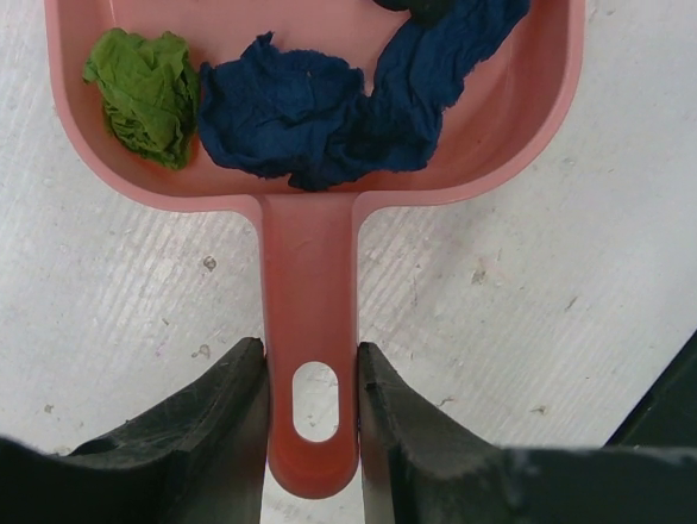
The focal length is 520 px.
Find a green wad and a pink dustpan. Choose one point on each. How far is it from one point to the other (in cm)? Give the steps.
Green wad: at (142, 88), depth ≈ 13.9 cm
Pink dustpan: at (309, 274), depth ≈ 13.6 cm
Difference in the image plane ≈ 6.8 cm
Depth difference = 13.9 − 13.6 = 0.3 cm
Straight-line distance = √(difference in the image plane² + depth difference²) = √(6.8² + 0.3²) = 6.8 cm
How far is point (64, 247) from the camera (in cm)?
19.9
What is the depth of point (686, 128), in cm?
19.9
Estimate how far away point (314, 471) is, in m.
0.139
